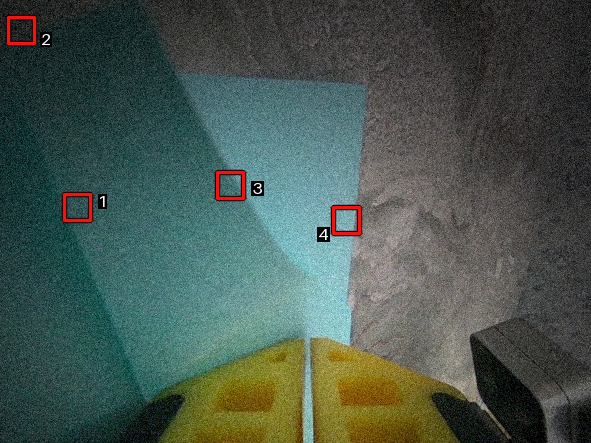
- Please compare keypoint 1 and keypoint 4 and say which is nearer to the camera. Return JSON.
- {"result": "keypoint 1"}
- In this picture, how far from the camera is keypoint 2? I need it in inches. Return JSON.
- {"result_in": 1.6}
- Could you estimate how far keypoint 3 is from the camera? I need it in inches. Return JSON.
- {"result_in": 2.6}
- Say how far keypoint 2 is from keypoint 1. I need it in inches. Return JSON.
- {"result_in": 0.8}
